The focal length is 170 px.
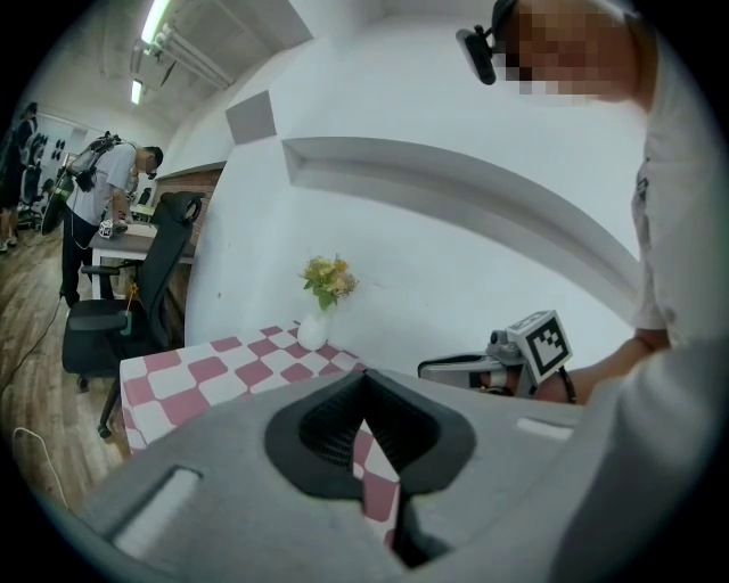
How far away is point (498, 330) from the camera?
20.8 cm

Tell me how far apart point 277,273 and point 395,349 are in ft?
2.015

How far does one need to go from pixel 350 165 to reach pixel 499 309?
0.803m

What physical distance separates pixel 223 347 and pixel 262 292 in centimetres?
44.9

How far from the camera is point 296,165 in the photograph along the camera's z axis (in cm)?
70.4

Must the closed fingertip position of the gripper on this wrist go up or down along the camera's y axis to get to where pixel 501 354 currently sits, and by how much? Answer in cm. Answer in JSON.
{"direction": "down", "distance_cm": 2.7}

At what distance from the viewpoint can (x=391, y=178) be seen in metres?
0.591

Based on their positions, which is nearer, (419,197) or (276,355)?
(276,355)

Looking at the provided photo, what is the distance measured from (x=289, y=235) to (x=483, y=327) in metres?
0.860

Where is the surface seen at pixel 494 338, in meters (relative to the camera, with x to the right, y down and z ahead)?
(0.187, 0.070, 0.208)

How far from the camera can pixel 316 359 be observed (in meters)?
0.525

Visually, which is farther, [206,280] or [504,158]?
[206,280]

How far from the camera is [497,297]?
48.9 centimetres

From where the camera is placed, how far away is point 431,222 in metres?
0.553

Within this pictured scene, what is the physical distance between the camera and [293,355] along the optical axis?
0.491 m

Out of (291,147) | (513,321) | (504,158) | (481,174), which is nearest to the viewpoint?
(504,158)

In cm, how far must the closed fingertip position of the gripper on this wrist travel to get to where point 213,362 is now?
43.8

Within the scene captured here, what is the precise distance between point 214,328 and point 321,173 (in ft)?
2.941

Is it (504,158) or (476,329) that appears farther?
(476,329)

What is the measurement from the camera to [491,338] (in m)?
0.216

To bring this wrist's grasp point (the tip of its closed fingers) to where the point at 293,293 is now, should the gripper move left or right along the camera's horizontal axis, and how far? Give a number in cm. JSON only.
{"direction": "left", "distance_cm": 32.2}

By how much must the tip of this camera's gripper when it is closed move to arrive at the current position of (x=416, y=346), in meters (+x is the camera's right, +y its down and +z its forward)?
(0.170, 0.145, 0.459)

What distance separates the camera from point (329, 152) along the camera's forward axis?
1.967ft

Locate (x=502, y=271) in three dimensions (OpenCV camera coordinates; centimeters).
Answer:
(45.9, -6.2, 48.2)

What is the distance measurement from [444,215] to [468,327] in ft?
1.280

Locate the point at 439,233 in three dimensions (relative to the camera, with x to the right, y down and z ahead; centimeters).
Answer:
(25.3, -19.2, 54.6)

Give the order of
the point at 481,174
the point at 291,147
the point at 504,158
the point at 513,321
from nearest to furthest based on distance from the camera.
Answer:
the point at 504,158, the point at 481,174, the point at 513,321, the point at 291,147
